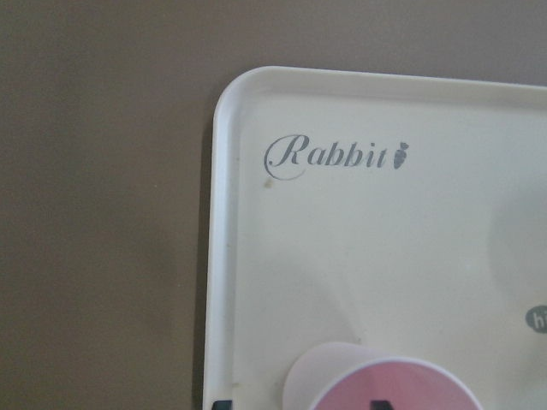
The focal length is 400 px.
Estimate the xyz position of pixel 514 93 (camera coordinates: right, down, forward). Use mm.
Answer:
(153, -71, 253)

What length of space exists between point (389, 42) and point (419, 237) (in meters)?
0.12

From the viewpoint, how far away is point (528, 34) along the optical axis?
265mm

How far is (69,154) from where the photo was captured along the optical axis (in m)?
0.22

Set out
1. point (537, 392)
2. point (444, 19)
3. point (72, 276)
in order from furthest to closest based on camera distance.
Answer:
point (444, 19), point (537, 392), point (72, 276)

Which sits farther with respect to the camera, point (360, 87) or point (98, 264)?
point (360, 87)

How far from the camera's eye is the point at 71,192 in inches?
8.52

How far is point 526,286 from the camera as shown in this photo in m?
0.24

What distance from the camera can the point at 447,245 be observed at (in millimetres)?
237

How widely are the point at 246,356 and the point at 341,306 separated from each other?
0.06 meters

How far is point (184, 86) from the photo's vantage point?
0.761 feet

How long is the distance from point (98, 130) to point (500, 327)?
0.26 metres

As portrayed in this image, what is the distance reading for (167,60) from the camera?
23.3 centimetres

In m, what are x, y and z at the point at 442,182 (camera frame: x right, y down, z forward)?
(0.103, -0.014, 0.242)

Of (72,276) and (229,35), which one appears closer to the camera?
(72,276)

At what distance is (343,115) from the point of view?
0.788 feet

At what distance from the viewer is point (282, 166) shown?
0.23 metres

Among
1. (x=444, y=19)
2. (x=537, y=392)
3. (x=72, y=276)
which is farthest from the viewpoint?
(x=444, y=19)

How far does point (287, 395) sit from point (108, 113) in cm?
18.3

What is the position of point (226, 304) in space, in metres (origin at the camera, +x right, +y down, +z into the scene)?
(-0.026, 0.054, 0.216)

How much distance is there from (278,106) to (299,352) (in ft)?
0.46

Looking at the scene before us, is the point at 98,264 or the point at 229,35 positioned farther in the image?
the point at 229,35

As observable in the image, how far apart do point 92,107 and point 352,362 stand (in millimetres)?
195
